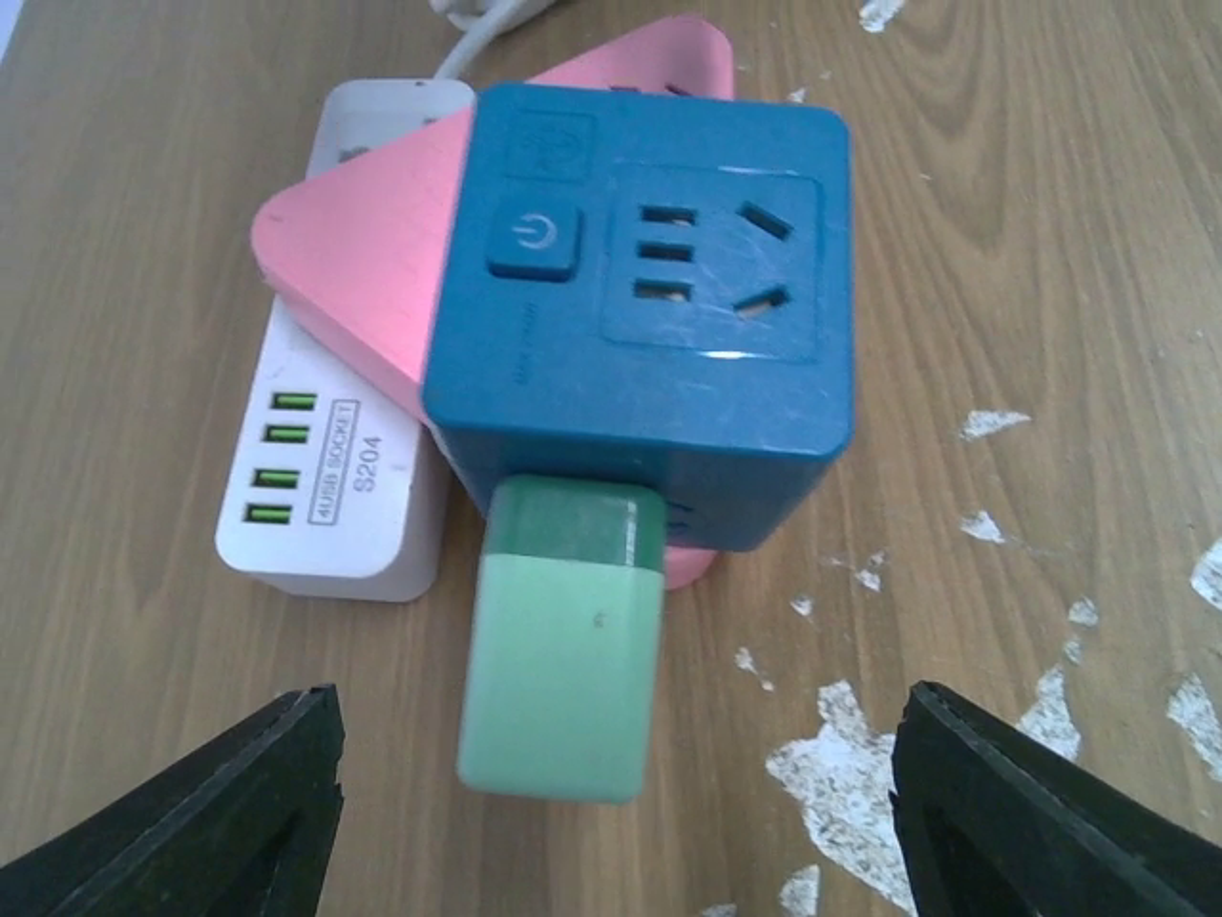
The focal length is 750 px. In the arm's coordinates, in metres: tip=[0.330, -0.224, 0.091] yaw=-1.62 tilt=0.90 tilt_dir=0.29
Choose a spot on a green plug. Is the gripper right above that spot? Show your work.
Green plug: pixel (558, 707)
Going straight down, the gripper lands at: (630, 736)
Error right in the image ≈ -0.009 m
Error up in the image ≈ 0.005 m
Image right, in the arm's axes = (cos(yaw), sin(yaw)) = (cos(-1.62), sin(-1.62)) = (-0.049, -0.999)
Image up, in the arm's axes = (-sin(yaw), cos(yaw)) = (0.999, -0.049)
Move = error right × image right + error up × image up = -0.009 × (-0.049, -0.999) + 0.005 × (0.999, -0.049) = (0.005, 0.009) m
New position = tip + move = (0.330, -0.224) + (0.005, 0.009) = (0.335, -0.215) m
Length of the move = √(0.005² + 0.009²) = 0.010 m
Lined up (within 0.02 m)? 0.010 < 0.02, so yes
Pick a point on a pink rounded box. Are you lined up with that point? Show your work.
Pink rounded box: pixel (350, 243)
Going straight down, the gripper lands at: (630, 736)
Error right in the image ≈ -0.074 m
Error up in the image ≈ 0.114 m
Image right, in the arm's axes = (cos(yaw), sin(yaw)) = (cos(-1.62), sin(-1.62)) = (-0.049, -0.999)
Image up, in the arm's axes = (-sin(yaw), cos(yaw)) = (0.999, -0.049)
Move = error right × image right + error up × image up = -0.074 × (-0.049, -0.999) + 0.114 × (0.999, -0.049) = (0.118, 0.068) m
New position = tip + move = (0.330, -0.224) + (0.118, 0.068) = (0.448, -0.156) m
Length of the move = √(0.118² + 0.068²) = 0.136 m
Lined up (within 0.02 m)? 0.136 ≥ 0.02, so no
